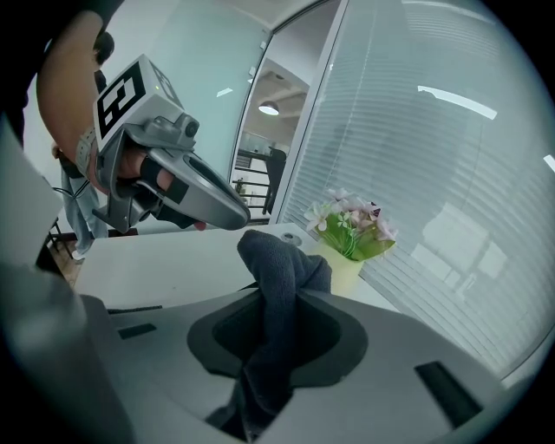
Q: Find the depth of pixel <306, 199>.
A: 50.1 cm.
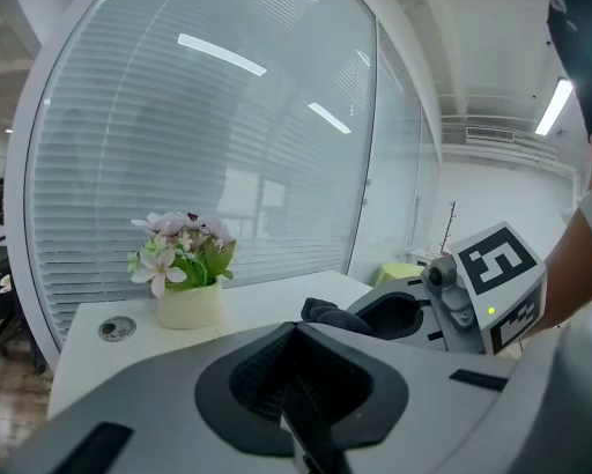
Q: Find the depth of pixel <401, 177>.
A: 113.0 cm.
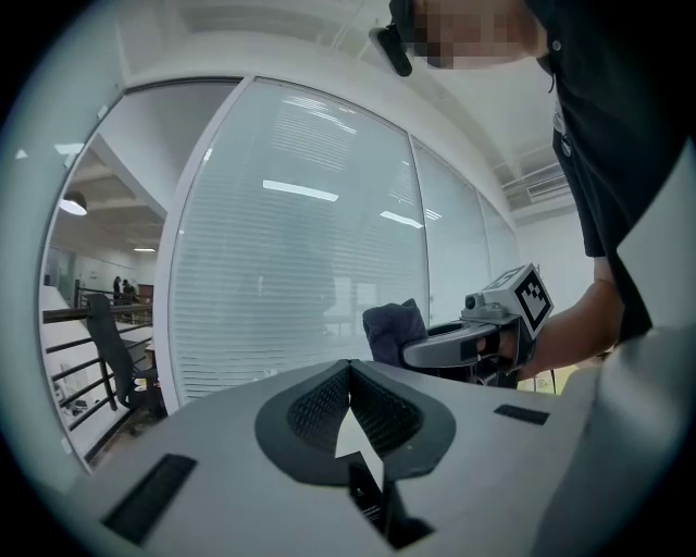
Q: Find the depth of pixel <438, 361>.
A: 13.8 cm.
